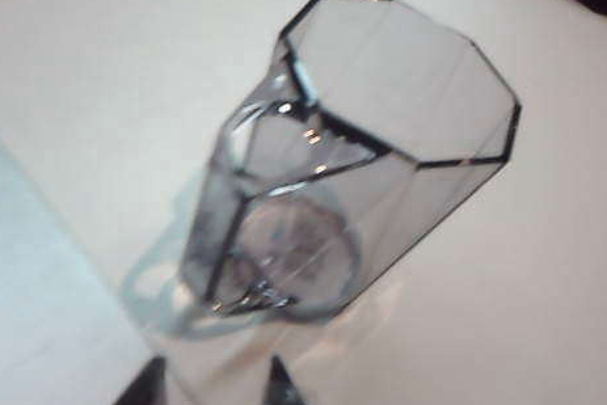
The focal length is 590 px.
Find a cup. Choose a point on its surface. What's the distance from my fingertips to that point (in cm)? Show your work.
Where the fingertips would meet: at (217, 379), depth: about 9.5 cm
Cup: at (370, 154), depth: about 15.9 cm
Ahead = object depth - fingertip depth = 15.9 - 9.5 = 6.4 cm
Right of the fingertips: about 3.4 cm
Down from the fingertips: about -3.4 cm
Total distance = sqrt(ahead^2 + right^2 + down^2) = sqrt(6.4^2 + 3.4^2 + (-3.4)^2) = 8.0 cm
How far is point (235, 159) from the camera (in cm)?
15.8
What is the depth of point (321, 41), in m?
0.199
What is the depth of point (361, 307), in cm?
24.5
